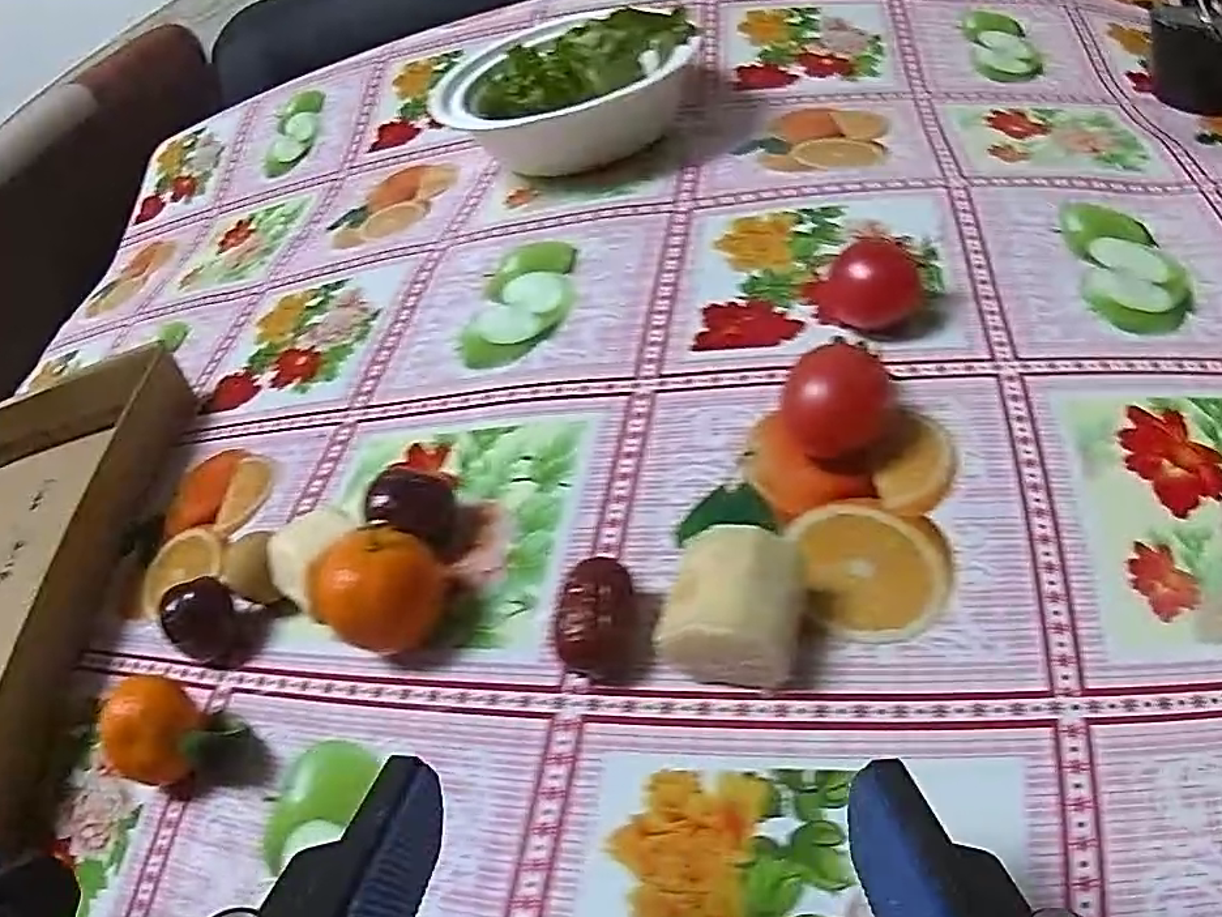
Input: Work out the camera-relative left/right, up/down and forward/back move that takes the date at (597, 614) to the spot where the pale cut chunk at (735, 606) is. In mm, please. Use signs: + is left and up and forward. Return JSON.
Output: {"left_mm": -32, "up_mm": 3, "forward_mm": -17}
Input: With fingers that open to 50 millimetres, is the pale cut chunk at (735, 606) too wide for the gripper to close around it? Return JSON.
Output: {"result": false}
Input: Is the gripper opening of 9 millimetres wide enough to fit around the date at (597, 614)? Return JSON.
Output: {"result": false}
